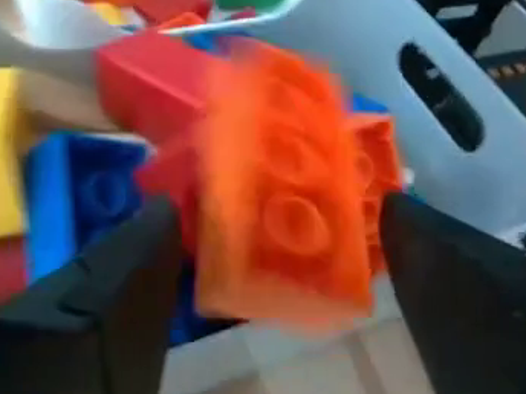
fingertip-to-orange block at (x=286, y=197) distance (centimeters) = 0.7
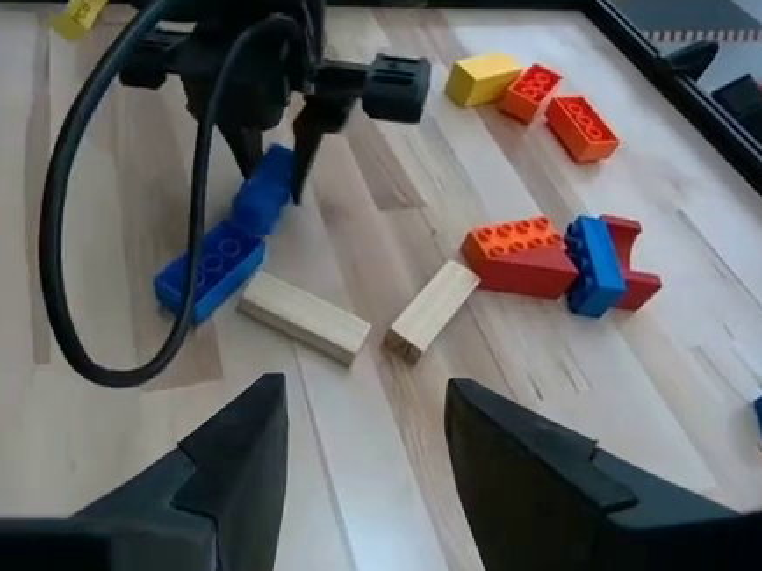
fingertip-to-tan blocks at (x=306, y=317) distance (centimeters) = 22.3
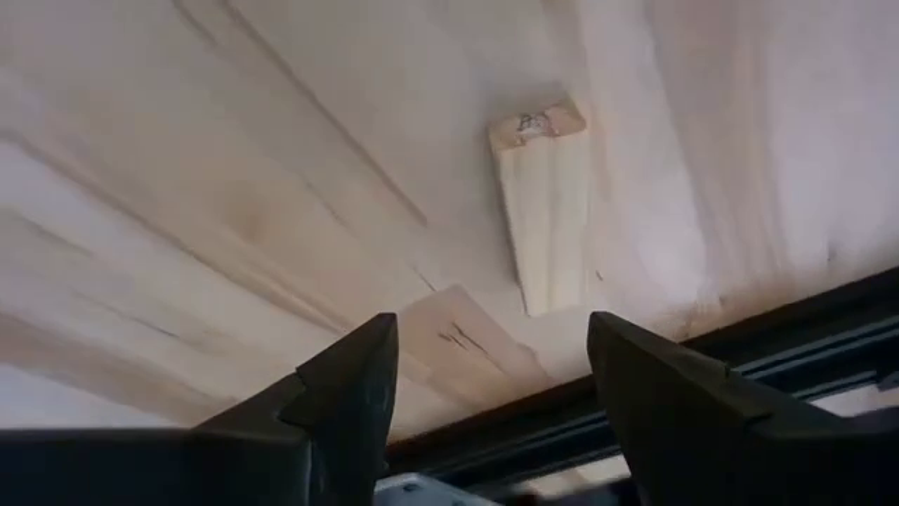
fingertip-to-seemingly tan block distance (centimeters) = 4.3
